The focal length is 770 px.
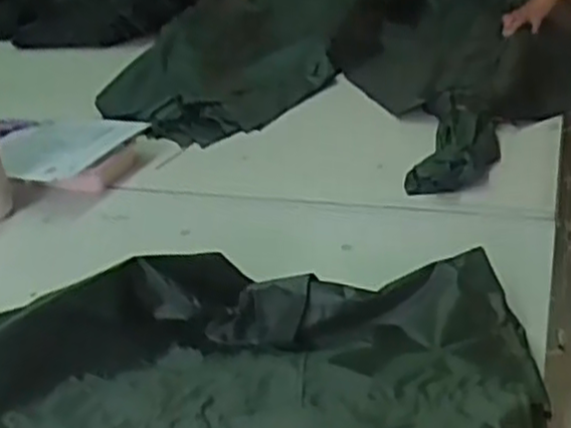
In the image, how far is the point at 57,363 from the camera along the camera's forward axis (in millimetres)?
742

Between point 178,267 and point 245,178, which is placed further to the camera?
point 245,178

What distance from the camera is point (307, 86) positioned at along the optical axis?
146.2 cm

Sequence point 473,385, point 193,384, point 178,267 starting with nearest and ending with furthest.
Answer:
point 473,385, point 193,384, point 178,267

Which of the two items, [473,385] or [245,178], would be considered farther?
[245,178]

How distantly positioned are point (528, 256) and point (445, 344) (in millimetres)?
329

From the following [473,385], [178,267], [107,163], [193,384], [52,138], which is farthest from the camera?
[52,138]

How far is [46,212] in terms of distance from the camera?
3.639 ft

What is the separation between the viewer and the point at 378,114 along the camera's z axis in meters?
1.299

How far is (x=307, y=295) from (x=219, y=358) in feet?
0.349

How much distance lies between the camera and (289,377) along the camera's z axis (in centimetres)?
70.0

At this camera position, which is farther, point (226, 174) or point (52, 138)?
point (52, 138)

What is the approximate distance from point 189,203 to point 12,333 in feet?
1.507

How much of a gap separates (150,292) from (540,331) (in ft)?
1.995

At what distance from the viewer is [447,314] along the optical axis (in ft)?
2.457

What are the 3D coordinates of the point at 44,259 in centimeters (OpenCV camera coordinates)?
(-34.9, 6.6, 110.9)

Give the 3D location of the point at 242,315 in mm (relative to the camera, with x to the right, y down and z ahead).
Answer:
(-43, 103, 779)

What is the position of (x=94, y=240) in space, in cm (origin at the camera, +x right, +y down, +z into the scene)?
(-27.5, 3.8, 110.7)

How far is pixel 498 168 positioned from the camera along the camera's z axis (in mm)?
1143

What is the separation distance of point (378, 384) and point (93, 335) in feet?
0.908

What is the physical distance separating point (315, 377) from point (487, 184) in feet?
1.769

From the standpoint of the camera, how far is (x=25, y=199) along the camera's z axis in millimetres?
1104

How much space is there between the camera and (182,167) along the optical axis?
1175mm
